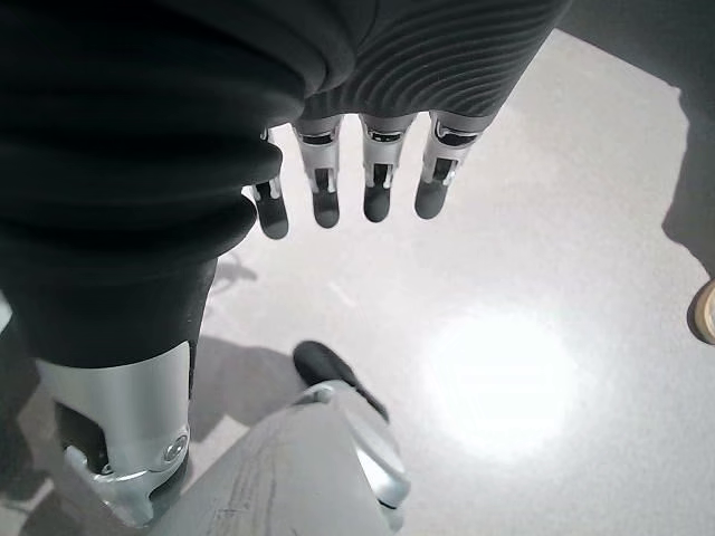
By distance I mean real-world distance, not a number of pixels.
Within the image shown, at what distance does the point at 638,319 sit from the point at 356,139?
0.58 m

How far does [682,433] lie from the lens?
533 millimetres

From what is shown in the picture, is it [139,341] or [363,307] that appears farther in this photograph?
[363,307]

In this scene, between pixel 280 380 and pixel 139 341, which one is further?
pixel 280 380

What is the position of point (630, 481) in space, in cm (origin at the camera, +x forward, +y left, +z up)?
(53.1, -43.4, -32.7)

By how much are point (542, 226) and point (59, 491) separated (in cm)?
97.8

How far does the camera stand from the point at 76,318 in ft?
0.21

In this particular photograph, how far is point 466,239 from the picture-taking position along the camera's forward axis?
2.001 feet

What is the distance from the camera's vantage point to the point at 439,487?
0.56m

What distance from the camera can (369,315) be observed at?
1.994 feet

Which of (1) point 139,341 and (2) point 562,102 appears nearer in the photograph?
(1) point 139,341

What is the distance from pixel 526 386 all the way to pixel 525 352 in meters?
0.06

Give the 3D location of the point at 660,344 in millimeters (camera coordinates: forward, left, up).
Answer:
(556, -502, -117)

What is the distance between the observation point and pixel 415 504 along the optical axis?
561 mm

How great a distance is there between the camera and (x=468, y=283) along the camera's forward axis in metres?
0.60

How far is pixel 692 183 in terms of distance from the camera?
0.58 metres

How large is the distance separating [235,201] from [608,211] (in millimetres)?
702

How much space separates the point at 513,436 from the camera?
560 mm

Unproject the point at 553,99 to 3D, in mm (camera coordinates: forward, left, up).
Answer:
(624, -368, 317)

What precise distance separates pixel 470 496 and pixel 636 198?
57.6 centimetres

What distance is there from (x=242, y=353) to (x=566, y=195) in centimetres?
64.2
